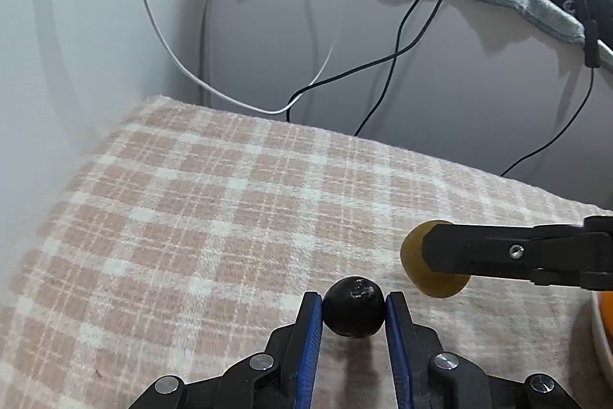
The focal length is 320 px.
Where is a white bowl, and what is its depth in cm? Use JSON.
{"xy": [605, 349], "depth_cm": 14.1}
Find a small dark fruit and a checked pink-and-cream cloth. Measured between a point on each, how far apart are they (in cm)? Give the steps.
Small dark fruit: at (353, 306), depth ≈ 11.6 cm
Checked pink-and-cream cloth: at (216, 207), depth ≈ 17.7 cm
Gap across the image ≈ 9.1 cm
Depth gap = 17.7 - 11.6 = 6.1 cm
Total distance = √(gap across the image² + depth gap²) = √(9.1² + 6.1²) = 11.0 cm
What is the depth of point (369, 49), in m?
0.356
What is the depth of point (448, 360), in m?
0.079
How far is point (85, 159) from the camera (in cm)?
16.5
